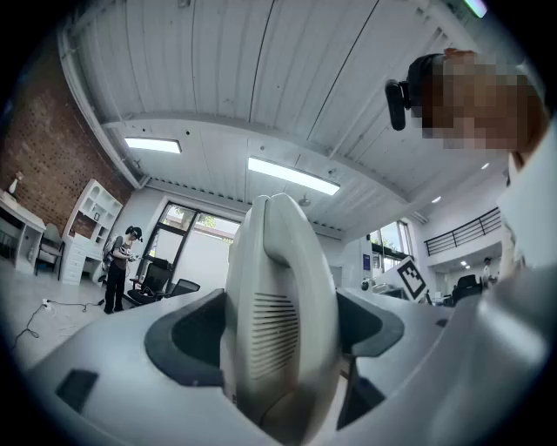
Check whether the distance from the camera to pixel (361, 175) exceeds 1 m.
yep

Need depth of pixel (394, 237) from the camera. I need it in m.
4.29 m

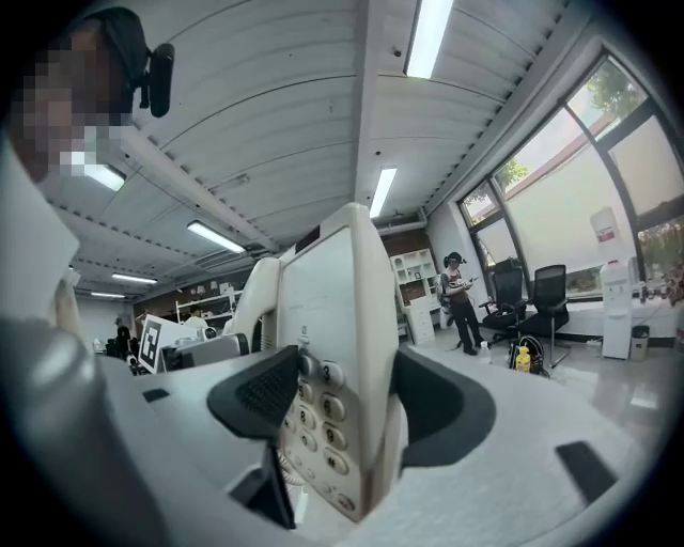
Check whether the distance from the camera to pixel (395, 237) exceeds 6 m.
nope

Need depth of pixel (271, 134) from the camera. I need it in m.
1.22 m

